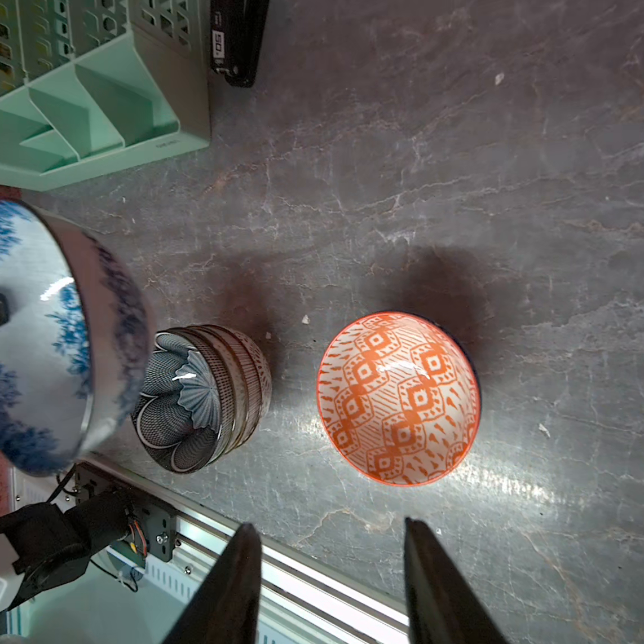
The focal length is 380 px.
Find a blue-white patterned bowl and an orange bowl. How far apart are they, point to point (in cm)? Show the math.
Blue-white patterned bowl: pixel (57, 370), depth ≈ 21.8 cm
Orange bowl: pixel (398, 391), depth ≈ 31.6 cm
Offset across the image ≈ 21.6 cm
Depth offset = 31.6 - 21.8 = 9.8 cm
Straight-line distance = sqrt(offset across the image^2 + depth offset^2) = sqrt(21.6^2 + 9.8^2) = 23.7 cm
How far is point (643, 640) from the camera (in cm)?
27.7
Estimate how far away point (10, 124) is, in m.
0.442
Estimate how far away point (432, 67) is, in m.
0.301
